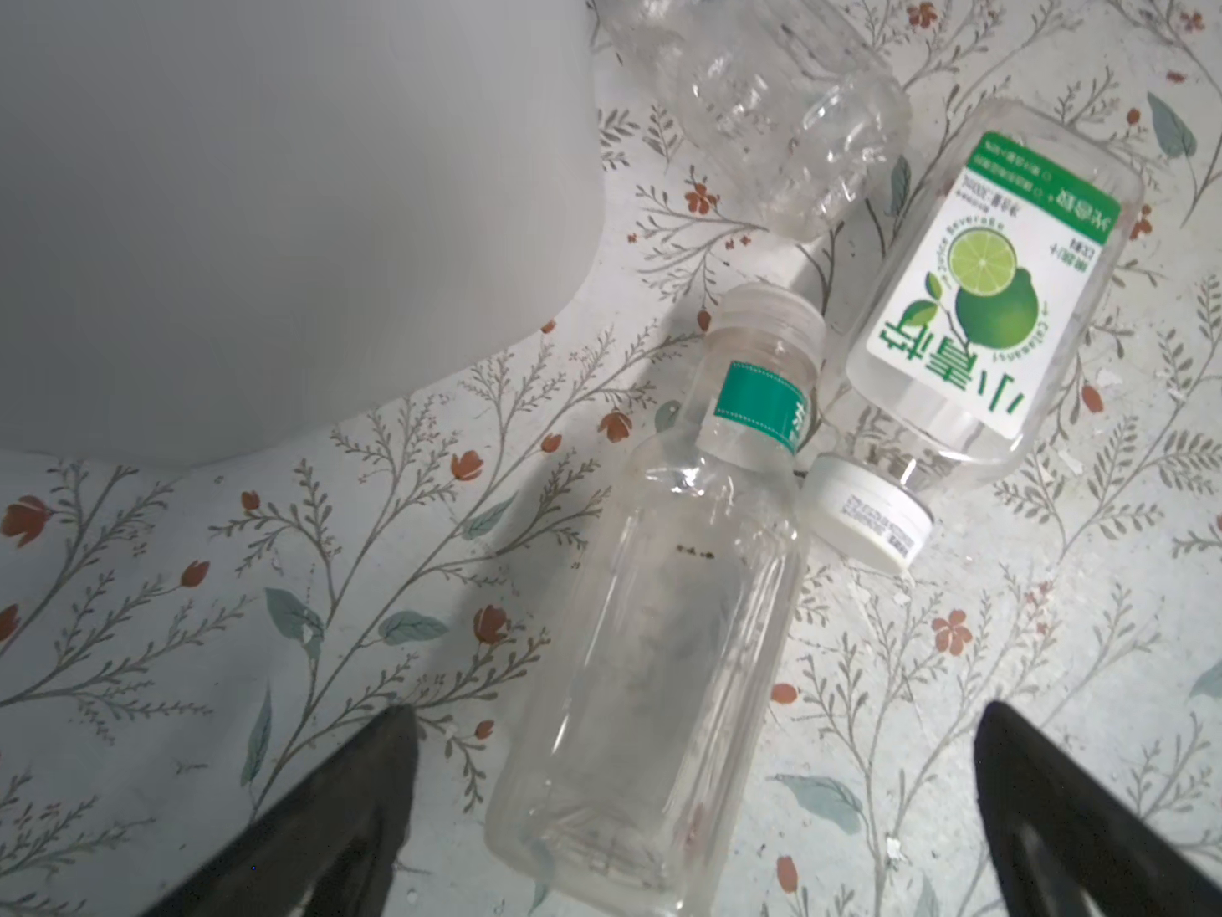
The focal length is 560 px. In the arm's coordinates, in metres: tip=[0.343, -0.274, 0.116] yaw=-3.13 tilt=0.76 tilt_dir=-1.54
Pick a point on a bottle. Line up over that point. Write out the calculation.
Bottle: pixel (616, 796)
Going straight down, the gripper lands at: (690, 698)
Error right in the image ≈ -0.016 m
Error up in the image ≈ -0.019 m
Image right, in the arm's axes = (cos(yaw), sin(yaw)) = (cos(-3.13), sin(-3.13)) = (-1.000, -0.012)
Image up, in the arm's axes = (-sin(yaw), cos(yaw)) = (0.012, -1.000)
Move = error right × image right + error up × image up = -0.016 × (-1.000, -0.012) + (-0.019) × (0.012, -1.000) = (0.016, 0.019) m
Goal = tip + move = (0.343, -0.274) + (0.016, 0.019) = (0.359, -0.255) m
Distance to move = √(0.016² + 0.019²) = 0.025 m
Lined up already (within 0.02 m)? 0.025 ≥ 0.02, so no
